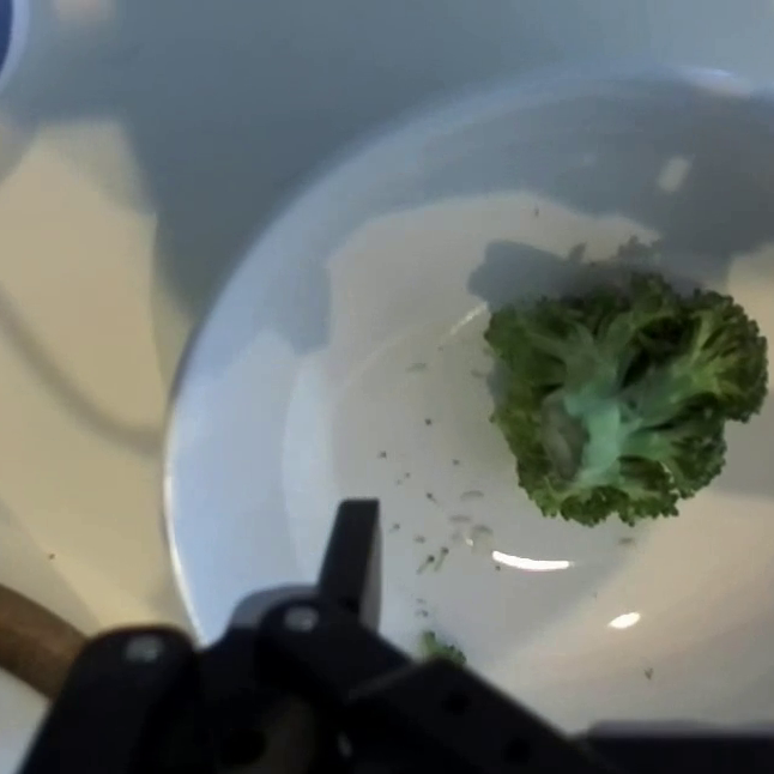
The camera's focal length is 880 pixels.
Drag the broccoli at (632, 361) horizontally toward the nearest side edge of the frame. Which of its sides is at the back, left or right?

left

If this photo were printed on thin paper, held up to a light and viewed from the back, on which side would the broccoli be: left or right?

left

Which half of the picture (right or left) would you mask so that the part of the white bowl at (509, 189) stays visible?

left

